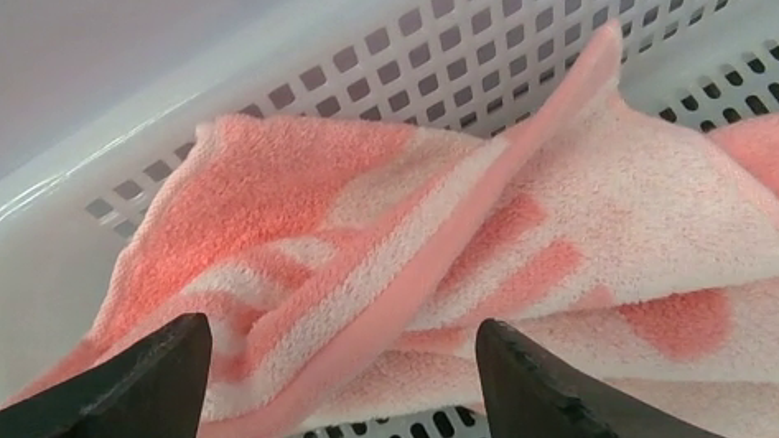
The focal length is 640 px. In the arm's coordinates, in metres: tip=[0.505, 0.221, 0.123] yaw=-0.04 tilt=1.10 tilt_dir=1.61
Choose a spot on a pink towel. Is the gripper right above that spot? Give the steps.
Pink towel: at (695, 267)
Going straight down, the gripper lands at: (365, 353)
Offset right in the picture ≈ 0.099 m
Offset up in the picture ≈ 0.026 m
Picture right, in the arm's axes = (cos(yaw), sin(yaw)) = (cos(-0.04), sin(-0.04)) = (0.999, -0.040)
Picture up, in the arm's axes = (-sin(yaw), cos(yaw)) = (0.040, 0.999)
Move = offset right · picture right + offset up · picture up = 0.099 · (0.999, -0.040) + 0.026 · (0.040, 0.999) = (0.100, 0.022) m
New position = tip + move = (0.505, 0.221) + (0.100, 0.022) = (0.605, 0.243) m
Distance to move = √(0.100² + 0.022²) = 0.102 m
Lined up (within 0.02 m)? 0.102 ≥ 0.02, so no
